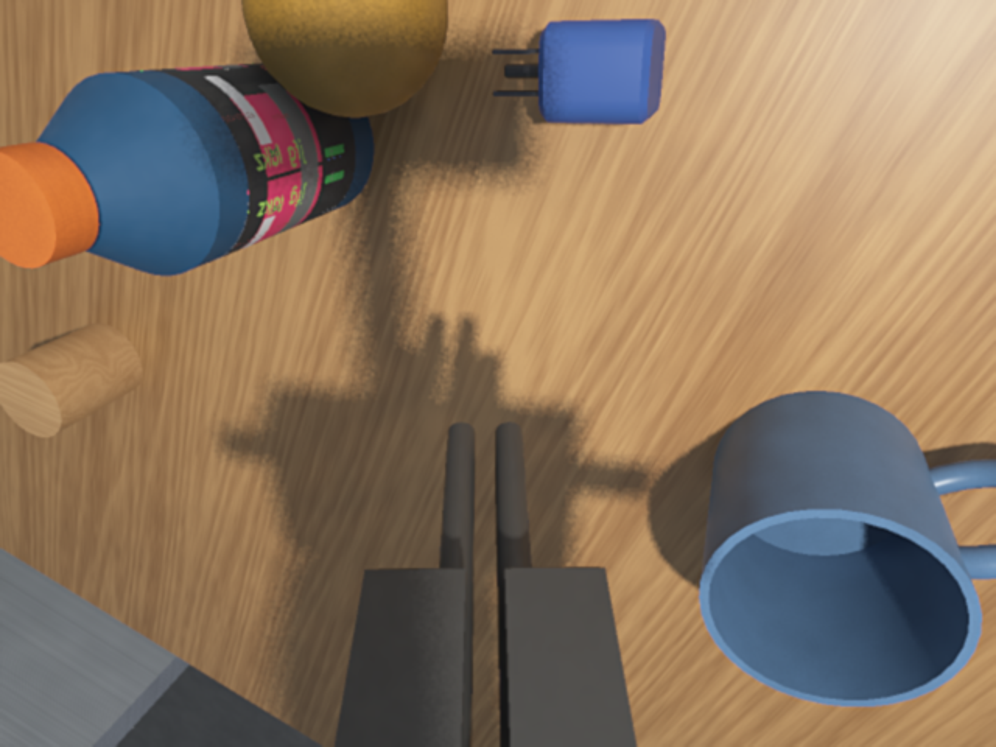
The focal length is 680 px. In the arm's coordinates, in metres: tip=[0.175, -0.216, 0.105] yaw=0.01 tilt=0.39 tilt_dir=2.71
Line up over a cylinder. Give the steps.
Cylinder: pixel (69, 378)
Spot straight below the gripper: (607, 263)
Error right in the picture ≈ -0.260 m
Error up in the picture ≈ -0.076 m
Picture right, in the arm's axes = (cos(yaw), sin(yaw)) = (cos(0.01), sin(0.01)) = (1.000, 0.010)
Picture up, in the arm's axes = (-sin(yaw), cos(yaw)) = (-0.010, 1.000)
Move = error right × picture right + error up × picture up = -0.260 × (1.000, 0.010) + (-0.076) × (-0.010, 1.000) = (-0.259, -0.079) m
New position = tip + move = (0.175, -0.216) + (-0.259, -0.079) = (-0.084, -0.295) m
Distance to move = √((-0.259)² + (-0.079)²) = 0.271 m
Lined up already (within 0.02 m)? 0.271 ≥ 0.02, so no
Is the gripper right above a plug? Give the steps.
Plug: pixel (595, 70)
Spot straight below the gripper: (607, 263)
Error right in the picture ≈ -0.002 m
Error up in the picture ≈ 0.071 m
Picture right, in the arm's axes = (cos(yaw), sin(yaw)) = (cos(0.01), sin(0.01)) = (1.000, 0.010)
Picture up, in the arm's axes = (-sin(yaw), cos(yaw)) = (-0.010, 1.000)
Move = error right × picture right + error up × picture up = -0.002 × (1.000, 0.010) + 0.071 × (-0.010, 1.000) = (-0.003, 0.071) m
New position = tip + move = (0.175, -0.216) + (-0.003, 0.071) = (0.172, -0.145) m
Distance to move = √((-0.003)² + 0.071²) = 0.071 m
Lined up (within 0.02 m)? 0.071 ≥ 0.02, so no
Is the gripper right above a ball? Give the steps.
Ball: pixel (349, 49)
Spot straight below the gripper: (607, 263)
Error right in the picture ≈ -0.072 m
Error up in the picture ≈ 0.077 m
Picture right, in the arm's axes = (cos(yaw), sin(yaw)) = (cos(0.01), sin(0.01)) = (1.000, 0.010)
Picture up, in the arm's axes = (-sin(yaw), cos(yaw)) = (-0.010, 1.000)
Move = error right × picture right + error up × picture up = -0.072 × (1.000, 0.010) + 0.077 × (-0.010, 1.000) = (-0.073, 0.076) m
New position = tip + move = (0.175, -0.216) + (-0.073, 0.076) = (0.102, -0.140) m
Distance to move = √((-0.073)² + 0.076²) = 0.105 m
Lined up (within 0.02 m)? 0.105 ≥ 0.02, so no
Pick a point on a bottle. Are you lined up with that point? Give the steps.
Bottle: pixel (176, 168)
Spot straight below the gripper: (607, 263)
Error right in the picture ≈ -0.107 m
Error up in the picture ≈ 0.046 m
Picture right, in the arm's axes = (cos(yaw), sin(yaw)) = (cos(0.01), sin(0.01)) = (1.000, 0.010)
Picture up, in the arm's axes = (-sin(yaw), cos(yaw)) = (-0.010, 1.000)
Move = error right × picture right + error up × picture up = -0.107 × (1.000, 0.010) + 0.046 × (-0.010, 1.000) = (-0.107, 0.045) m
New position = tip + move = (0.175, -0.216) + (-0.107, 0.045) = (0.068, -0.171) m
Distance to move = √((-0.107)² + 0.045²) = 0.116 m
Lined up (within 0.02 m)? 0.116 ≥ 0.02, so no
